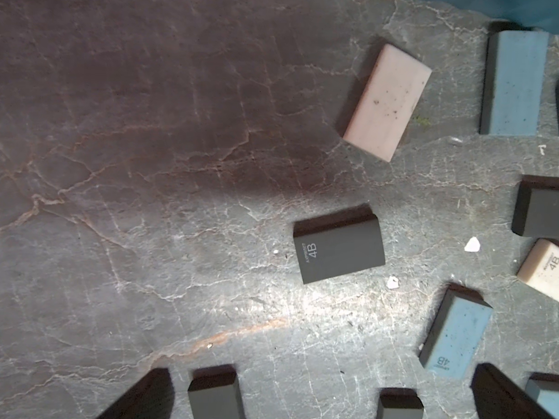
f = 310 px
To place the blue eraser at pixel (518, 48) at the dark grey eraser at pixel (399, 409), the robot would have to move it horizontally to the left in the image.
Taking the dark grey eraser at pixel (399, 409) as reference, the white eraser at pixel (555, 272) appears on the right side in the photo.
The dark grey eraser at pixel (399, 409) is the target; the vertical direction the white eraser at pixel (555, 272) needs to travel in the image is down.
